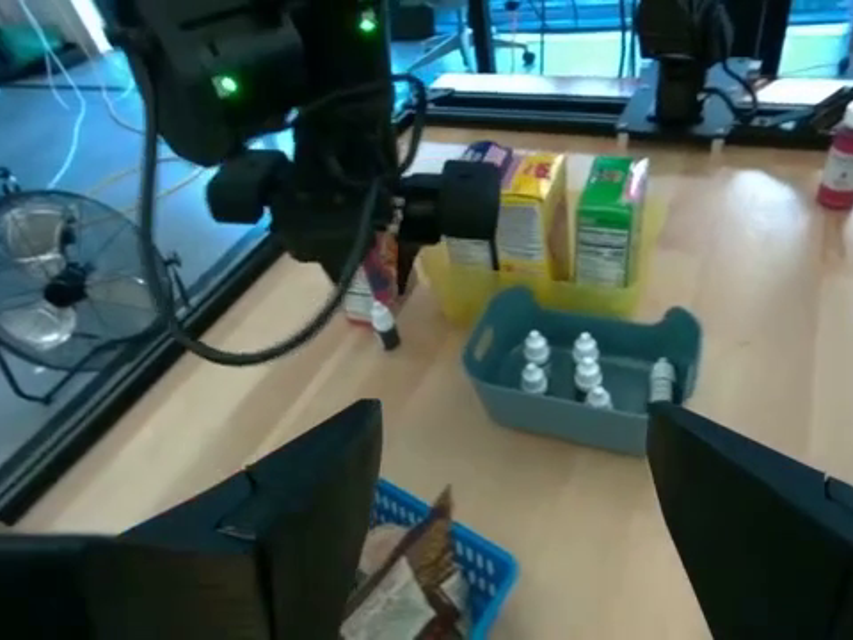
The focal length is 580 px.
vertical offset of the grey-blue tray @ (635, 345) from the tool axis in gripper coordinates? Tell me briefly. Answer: Move 10.9 centimeters down.
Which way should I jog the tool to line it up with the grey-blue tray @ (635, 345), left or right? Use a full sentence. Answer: For alignment with the grey-blue tray @ (635, 345), the direction of travel is right.
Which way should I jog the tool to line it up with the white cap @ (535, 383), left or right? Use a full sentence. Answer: For alignment with the white cap @ (535, 383), the direction of travel is right.
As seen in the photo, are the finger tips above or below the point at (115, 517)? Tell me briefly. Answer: The finger tips appear above the point at (115, 517) in the photo.
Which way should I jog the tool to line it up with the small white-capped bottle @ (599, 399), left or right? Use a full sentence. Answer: For alignment with the small white-capped bottle @ (599, 399), the direction of travel is right.
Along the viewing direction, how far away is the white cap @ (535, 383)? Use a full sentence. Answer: Measured from the camera, the white cap @ (535, 383) is 40.3 centimeters away.
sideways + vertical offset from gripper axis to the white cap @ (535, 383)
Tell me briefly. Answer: Go 4.1 centimeters to the right and 12.0 centimeters down.
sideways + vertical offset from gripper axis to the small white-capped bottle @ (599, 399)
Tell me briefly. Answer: Go 8.1 centimeters to the right and 12.0 centimeters down.
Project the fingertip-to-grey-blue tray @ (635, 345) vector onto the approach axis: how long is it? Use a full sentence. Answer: Projected onto the approach axis, the distance from the fingertips to the grey-blue tray @ (635, 345) comes to 31.1 centimeters.
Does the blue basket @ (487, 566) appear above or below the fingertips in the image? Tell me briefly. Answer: The blue basket @ (487, 566) appears below the fingertips in the image.
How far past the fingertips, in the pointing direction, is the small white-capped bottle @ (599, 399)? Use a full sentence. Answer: Ignoring sideways offset, the small white-capped bottle @ (599, 399) is ahead of the fingertips along the gripper's pointing direction by 24.5 centimeters.
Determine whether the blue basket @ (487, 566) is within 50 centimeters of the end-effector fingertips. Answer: yes
